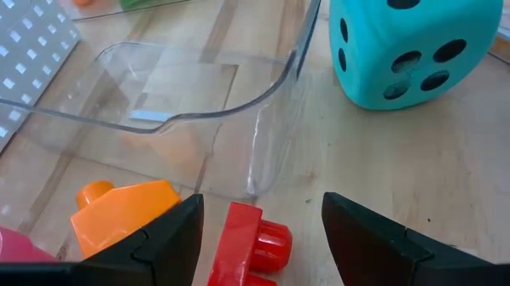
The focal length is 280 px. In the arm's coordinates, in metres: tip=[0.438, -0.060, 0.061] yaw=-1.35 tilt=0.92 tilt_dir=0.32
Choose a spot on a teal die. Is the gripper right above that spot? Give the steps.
Teal die: at (410, 45)
Where the gripper would land: (269, 238)
Offset right in the image ≈ 0.092 m
Offset up in the image ≈ 0.102 m
Image right, in the arm's axes = (cos(yaw), sin(yaw)) = (cos(-1.35), sin(-1.35)) = (0.219, -0.976)
Image up, in the arm's axes = (-sin(yaw), cos(yaw)) = (0.976, 0.219)
Move = offset right × image right + offset up × image up = 0.092 × (0.219, -0.976) + 0.102 × (0.976, 0.219) = (0.120, -0.067) m
Target = tip + move = (0.438, -0.060) + (0.120, -0.067) = (0.558, -0.127) m
Length of the move = √(0.120² + (-0.067)²) = 0.137 m
Lined up (within 0.02 m)? 0.137 ≥ 0.02, so no
